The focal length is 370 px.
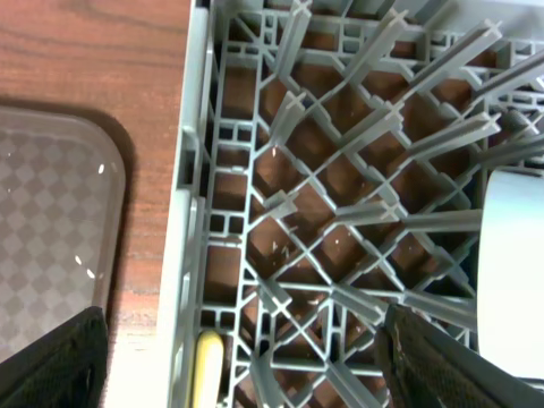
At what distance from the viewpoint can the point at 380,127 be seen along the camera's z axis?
21.7 cm

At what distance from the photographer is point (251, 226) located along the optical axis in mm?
259

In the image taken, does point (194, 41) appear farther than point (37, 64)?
No

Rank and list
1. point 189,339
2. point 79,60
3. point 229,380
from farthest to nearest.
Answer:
point 79,60 > point 229,380 > point 189,339

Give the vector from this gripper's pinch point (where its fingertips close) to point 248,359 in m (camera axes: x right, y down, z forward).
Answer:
(-0.007, 0.072, 0.157)

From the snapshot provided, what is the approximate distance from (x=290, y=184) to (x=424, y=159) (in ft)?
0.320

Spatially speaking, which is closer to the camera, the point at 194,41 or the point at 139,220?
the point at 194,41

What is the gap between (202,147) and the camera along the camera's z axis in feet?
0.711

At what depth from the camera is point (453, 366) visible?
7.0 cm

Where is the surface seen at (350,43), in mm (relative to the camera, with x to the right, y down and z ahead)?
(58, -120, 281)

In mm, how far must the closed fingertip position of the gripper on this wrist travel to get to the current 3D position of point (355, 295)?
152

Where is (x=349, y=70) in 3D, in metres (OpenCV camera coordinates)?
(0.054, -0.094, 0.265)

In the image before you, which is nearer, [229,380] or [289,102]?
[289,102]

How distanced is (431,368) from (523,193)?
0.159 m

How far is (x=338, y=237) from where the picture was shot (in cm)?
27.9

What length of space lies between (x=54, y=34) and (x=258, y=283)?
0.815 ft

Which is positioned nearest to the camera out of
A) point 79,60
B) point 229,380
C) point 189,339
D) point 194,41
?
point 194,41

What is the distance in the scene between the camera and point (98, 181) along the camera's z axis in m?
0.264

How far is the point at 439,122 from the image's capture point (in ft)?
0.951

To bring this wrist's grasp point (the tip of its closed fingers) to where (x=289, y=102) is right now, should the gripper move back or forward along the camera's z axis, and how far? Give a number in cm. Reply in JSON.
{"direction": "forward", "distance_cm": 10.0}

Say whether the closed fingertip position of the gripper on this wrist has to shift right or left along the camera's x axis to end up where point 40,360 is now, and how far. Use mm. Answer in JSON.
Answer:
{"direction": "left", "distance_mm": 32}

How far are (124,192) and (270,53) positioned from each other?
0.488 feet

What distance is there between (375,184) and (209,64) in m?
0.147

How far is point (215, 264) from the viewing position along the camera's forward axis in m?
0.266

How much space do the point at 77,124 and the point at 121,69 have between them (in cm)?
5.5

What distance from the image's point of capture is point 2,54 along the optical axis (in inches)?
10.44

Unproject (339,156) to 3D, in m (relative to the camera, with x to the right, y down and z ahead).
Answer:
(0.050, -0.035, 0.282)
